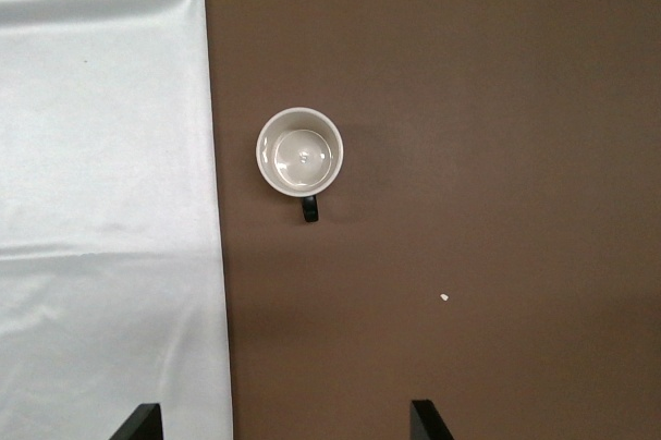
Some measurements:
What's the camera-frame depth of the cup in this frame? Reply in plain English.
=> That's 0.538 m.
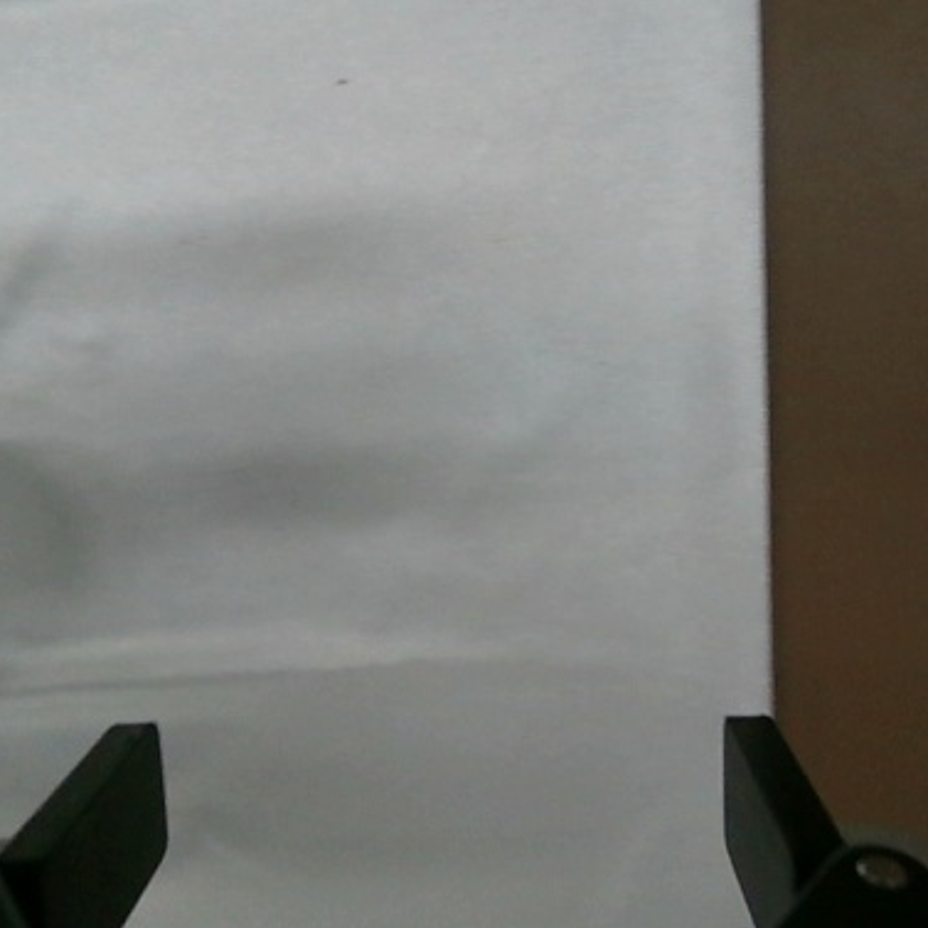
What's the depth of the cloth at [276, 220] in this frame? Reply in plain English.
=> That's 0.381 m.
